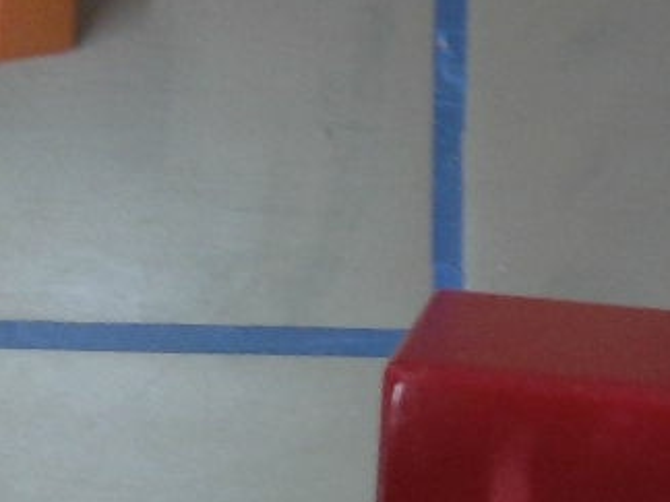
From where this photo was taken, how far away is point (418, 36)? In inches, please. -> 11
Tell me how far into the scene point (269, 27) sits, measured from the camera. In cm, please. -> 29
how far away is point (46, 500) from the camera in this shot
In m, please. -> 0.34
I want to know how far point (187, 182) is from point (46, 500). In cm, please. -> 12
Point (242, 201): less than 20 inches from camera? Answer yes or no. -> Yes
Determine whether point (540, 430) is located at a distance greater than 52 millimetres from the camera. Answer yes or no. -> Yes
